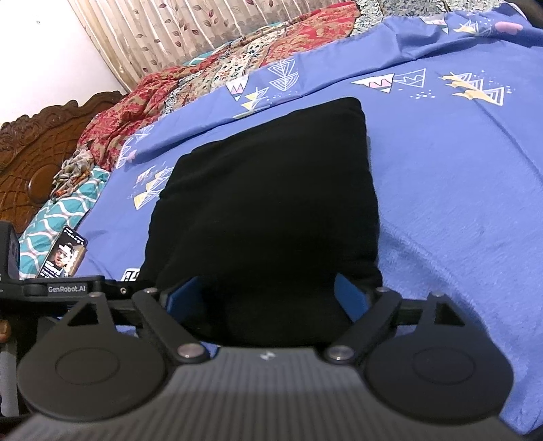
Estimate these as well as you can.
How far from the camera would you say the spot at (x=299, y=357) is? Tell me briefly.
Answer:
About 0.055 m from the camera.
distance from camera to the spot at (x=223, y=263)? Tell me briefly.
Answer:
Looks like 0.142 m.
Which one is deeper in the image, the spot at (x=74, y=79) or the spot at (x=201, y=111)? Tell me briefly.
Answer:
I'd go with the spot at (x=74, y=79).
